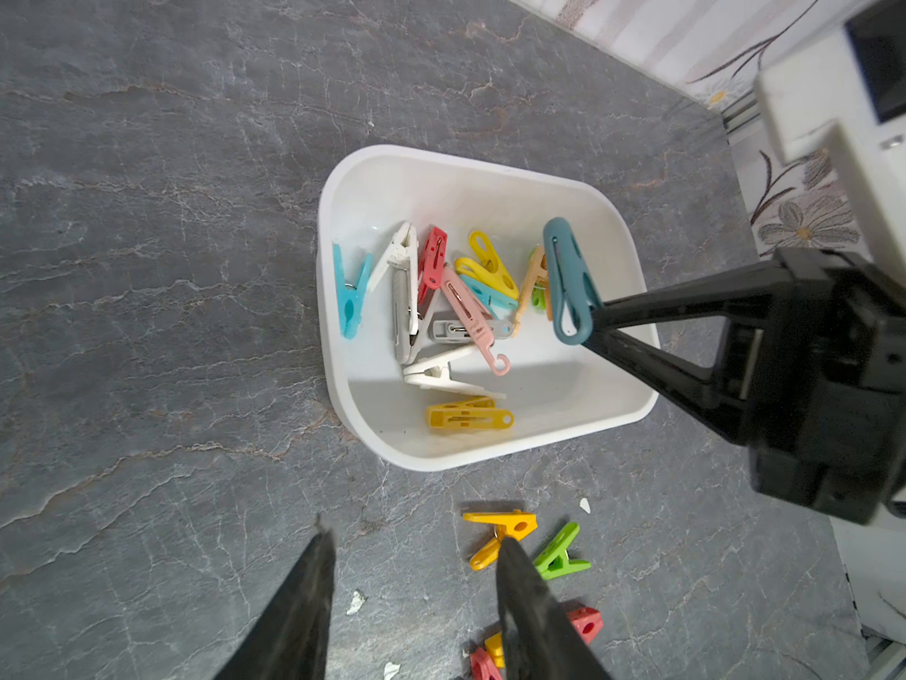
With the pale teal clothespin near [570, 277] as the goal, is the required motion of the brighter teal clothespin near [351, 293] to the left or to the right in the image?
right
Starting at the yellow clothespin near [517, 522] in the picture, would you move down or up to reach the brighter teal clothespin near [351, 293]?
up
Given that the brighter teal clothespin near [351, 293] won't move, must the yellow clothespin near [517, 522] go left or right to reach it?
left
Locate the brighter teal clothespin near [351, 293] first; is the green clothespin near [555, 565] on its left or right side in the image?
right
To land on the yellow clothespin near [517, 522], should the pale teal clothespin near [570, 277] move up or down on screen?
down
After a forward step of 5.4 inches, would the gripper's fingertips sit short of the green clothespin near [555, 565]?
nope
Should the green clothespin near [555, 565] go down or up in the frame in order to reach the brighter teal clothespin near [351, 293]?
up
